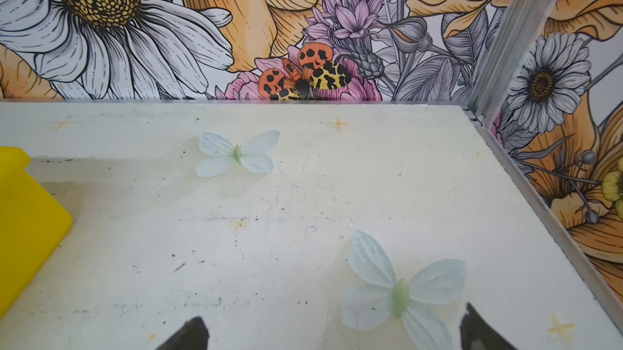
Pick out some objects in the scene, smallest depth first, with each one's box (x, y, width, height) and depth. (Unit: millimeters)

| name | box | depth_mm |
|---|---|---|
| white butterfly | [196, 130, 84, 47] | 322 |
| orange spotted butterfly | [258, 43, 94, 57] | 416 |

